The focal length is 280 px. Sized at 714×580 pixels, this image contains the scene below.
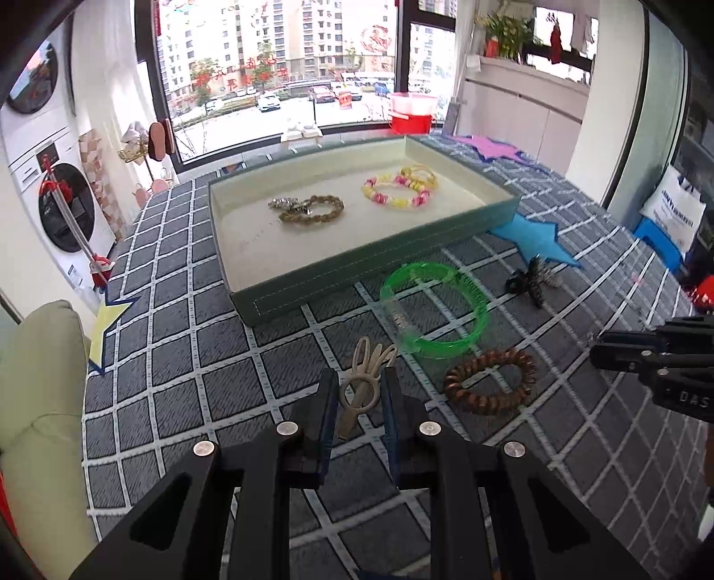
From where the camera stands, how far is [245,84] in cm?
128.8

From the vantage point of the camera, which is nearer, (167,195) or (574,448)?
(574,448)

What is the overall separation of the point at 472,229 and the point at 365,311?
132mm

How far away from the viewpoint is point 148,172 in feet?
3.970

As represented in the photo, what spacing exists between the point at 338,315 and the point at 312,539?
0.140 metres

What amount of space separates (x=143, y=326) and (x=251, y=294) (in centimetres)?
11.9

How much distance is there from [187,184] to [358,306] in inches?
14.38

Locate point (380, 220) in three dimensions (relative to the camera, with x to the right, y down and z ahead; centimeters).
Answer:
(2.0, -8.1, 25.2)

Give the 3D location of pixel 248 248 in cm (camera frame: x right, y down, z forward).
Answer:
(-9.9, -5.0, 22.8)

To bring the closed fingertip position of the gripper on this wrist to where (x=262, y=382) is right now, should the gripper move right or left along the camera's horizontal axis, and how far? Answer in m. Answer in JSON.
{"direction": "left", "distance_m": 0.058}

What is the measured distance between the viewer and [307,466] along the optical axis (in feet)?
0.221

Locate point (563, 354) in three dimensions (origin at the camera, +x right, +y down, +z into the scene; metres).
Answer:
(0.150, 0.037, 0.160)

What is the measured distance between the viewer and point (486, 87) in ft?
4.452

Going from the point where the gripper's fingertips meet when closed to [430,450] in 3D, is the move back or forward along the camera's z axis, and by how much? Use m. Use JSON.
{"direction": "back", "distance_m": 0.058}

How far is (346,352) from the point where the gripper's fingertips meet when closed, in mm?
38

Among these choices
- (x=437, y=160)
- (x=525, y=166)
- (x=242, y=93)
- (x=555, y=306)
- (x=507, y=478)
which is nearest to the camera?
(x=507, y=478)

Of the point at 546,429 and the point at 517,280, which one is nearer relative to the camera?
the point at 546,429

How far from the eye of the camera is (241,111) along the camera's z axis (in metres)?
1.430

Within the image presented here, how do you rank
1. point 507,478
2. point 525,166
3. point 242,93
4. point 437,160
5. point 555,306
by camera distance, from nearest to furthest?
point 507,478
point 555,306
point 437,160
point 525,166
point 242,93

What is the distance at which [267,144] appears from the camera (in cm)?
163.4

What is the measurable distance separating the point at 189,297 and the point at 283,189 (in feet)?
0.564

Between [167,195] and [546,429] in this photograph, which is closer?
[546,429]

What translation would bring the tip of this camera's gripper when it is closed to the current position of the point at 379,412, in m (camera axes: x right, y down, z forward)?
(0.011, 0.024, 0.012)

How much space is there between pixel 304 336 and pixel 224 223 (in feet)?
0.572

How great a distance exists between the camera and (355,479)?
11.9 centimetres

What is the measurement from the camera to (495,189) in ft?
0.877

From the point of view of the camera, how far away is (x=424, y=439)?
74 mm
